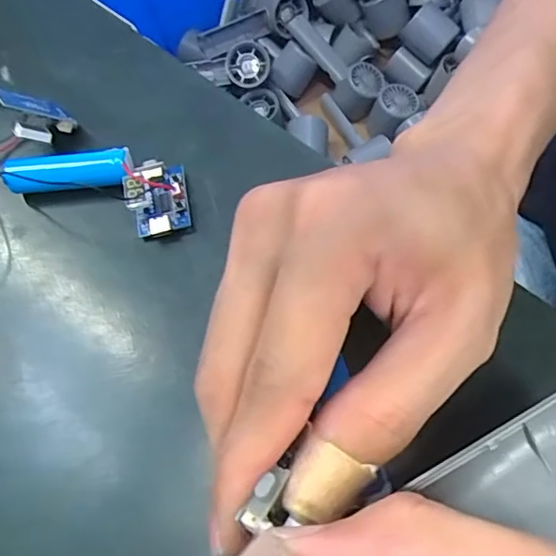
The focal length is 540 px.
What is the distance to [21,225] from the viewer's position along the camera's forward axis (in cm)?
22.7

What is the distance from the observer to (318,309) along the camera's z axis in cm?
12.2

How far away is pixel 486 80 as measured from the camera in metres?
0.204

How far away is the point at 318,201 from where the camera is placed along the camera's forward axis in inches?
4.88

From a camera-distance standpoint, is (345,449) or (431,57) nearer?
(345,449)

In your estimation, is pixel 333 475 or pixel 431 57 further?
pixel 431 57

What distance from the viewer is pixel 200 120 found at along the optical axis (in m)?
0.237

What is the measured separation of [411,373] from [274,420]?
0.114 ft

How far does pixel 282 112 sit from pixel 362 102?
0.346 ft

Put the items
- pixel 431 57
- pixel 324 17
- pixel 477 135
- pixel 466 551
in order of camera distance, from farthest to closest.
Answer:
pixel 324 17, pixel 431 57, pixel 477 135, pixel 466 551

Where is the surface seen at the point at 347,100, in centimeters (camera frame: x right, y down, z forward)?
(9.2, -23.3, 70.5)

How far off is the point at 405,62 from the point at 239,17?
0.225m

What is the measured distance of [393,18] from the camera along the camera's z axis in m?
0.725

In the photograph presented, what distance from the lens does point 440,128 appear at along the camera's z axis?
19.0cm

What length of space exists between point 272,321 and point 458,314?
0.047m

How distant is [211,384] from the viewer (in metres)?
0.134

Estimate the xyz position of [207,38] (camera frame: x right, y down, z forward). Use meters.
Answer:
(-0.091, -0.307, 0.687)

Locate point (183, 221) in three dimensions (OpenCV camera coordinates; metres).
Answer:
(-0.038, -0.023, 0.217)

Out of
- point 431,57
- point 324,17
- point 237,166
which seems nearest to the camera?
point 237,166

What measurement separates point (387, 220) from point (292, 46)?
0.659 metres

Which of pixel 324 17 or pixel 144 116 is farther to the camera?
pixel 324 17

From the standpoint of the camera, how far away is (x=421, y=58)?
0.689m
